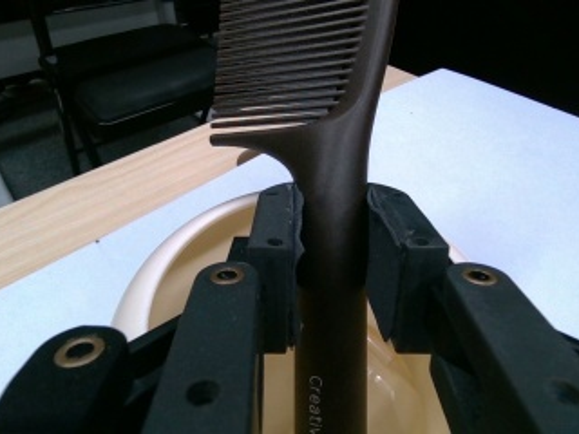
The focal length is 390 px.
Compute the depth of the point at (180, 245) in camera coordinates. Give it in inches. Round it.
4 inches
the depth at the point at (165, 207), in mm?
262 millimeters
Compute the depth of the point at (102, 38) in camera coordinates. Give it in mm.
993 millimeters
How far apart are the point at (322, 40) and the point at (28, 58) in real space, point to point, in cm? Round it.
149 centimeters
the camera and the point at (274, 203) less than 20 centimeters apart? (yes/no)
Yes
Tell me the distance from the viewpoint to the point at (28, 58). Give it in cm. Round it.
126 centimeters
